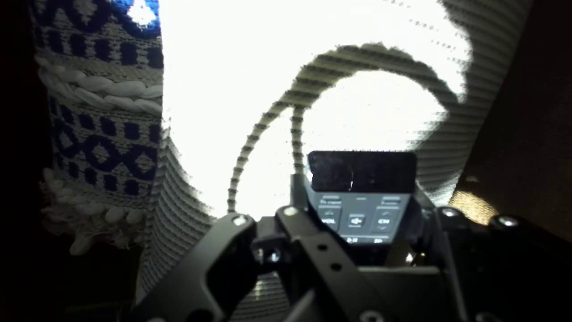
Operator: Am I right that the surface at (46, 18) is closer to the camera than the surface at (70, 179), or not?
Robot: Yes
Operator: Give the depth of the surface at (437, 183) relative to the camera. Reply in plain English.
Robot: It's roughly 11.2 inches from the lens.
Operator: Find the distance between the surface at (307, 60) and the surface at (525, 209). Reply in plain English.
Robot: They're about 11.9 inches apart.
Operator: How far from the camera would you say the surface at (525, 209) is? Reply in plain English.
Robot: It's about 13.4 inches away.
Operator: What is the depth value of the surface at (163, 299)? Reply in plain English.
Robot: It's roughly 3.3 inches from the lens.
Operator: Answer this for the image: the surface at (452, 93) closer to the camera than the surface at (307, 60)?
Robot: No
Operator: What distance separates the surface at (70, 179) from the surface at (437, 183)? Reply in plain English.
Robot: It comes to 14.7 inches.
